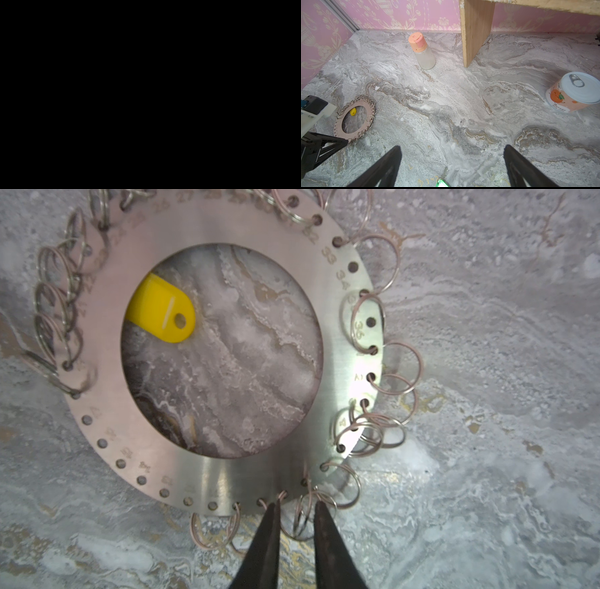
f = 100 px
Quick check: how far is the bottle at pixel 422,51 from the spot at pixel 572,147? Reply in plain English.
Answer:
44.9 cm
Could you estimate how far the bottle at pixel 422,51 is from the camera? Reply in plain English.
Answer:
Somewhere near 33.9 cm.
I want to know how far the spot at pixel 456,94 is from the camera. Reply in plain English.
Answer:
I'd estimate 33.9 cm.
